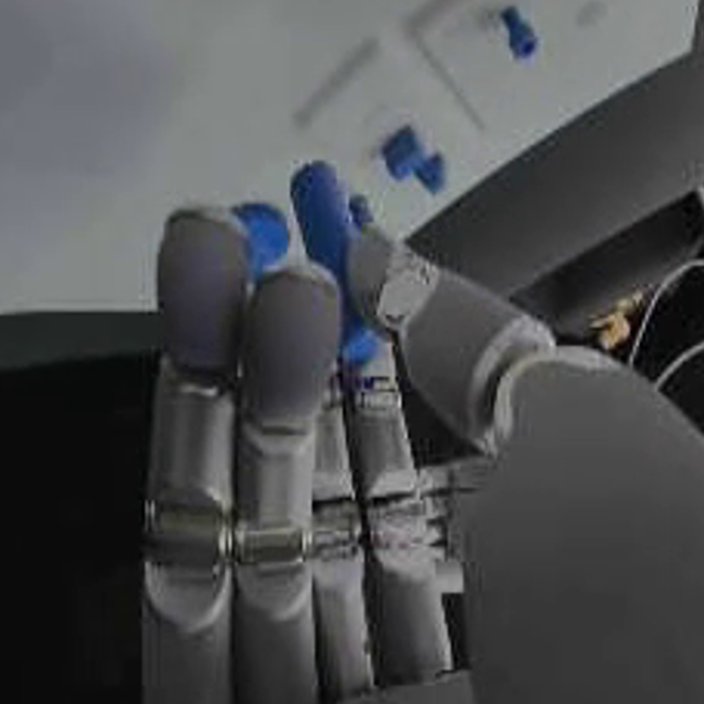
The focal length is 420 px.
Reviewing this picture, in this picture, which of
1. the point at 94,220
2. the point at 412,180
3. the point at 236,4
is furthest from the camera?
the point at 412,180

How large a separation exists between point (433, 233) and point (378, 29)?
0.238 metres

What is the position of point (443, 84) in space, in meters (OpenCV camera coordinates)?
(0.045, -0.121, 0.214)

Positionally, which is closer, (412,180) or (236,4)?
(236,4)

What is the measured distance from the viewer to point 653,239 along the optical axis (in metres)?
1.081

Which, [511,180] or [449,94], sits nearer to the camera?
[449,94]

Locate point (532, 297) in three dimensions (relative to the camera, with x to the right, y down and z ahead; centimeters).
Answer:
(59.9, -16.0, 130.5)

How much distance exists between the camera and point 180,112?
177mm

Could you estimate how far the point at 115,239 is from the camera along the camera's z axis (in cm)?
22.1

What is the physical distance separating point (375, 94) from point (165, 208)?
0.124m

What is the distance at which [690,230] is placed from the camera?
100.7 centimetres

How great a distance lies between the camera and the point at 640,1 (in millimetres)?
177

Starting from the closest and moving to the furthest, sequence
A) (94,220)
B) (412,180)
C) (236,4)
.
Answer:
(236,4)
(94,220)
(412,180)

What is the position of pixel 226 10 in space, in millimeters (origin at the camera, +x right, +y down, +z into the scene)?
(-53, -106, 145)

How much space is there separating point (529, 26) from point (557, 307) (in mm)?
1284

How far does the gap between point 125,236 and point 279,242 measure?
0.317 feet

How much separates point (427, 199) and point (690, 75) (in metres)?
0.246

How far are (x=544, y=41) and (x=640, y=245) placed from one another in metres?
1.224

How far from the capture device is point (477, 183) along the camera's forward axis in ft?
1.091

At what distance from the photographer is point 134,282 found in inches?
10.26

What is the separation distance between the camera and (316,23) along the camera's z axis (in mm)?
164

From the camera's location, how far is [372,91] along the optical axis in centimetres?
20.7
